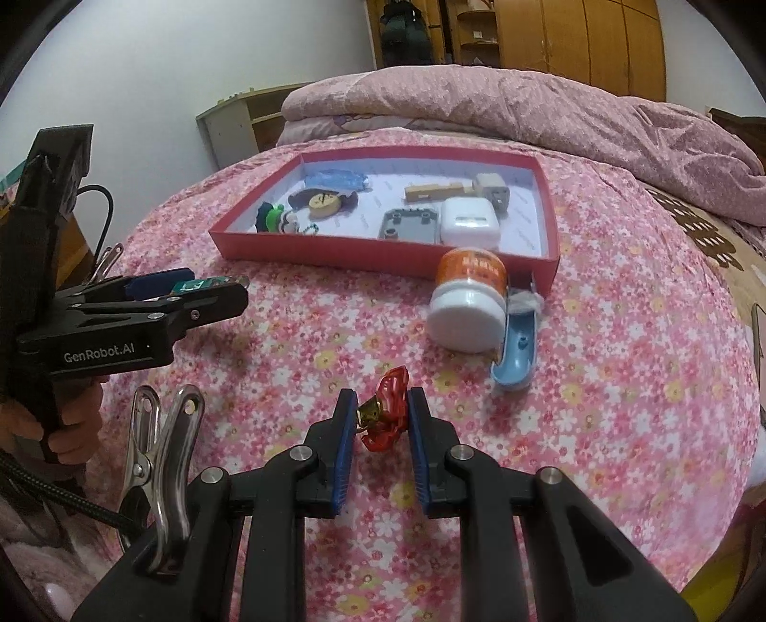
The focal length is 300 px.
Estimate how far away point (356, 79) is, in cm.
67.3
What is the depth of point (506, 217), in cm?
22.3
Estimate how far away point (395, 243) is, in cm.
17.2
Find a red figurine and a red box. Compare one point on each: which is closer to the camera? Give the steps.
Red figurine: at (388, 414), depth ~ 11.0 cm
Red box: at (384, 255), depth ~ 18.5 cm
Comparison: 11.0 < 18.5
Answer: red figurine
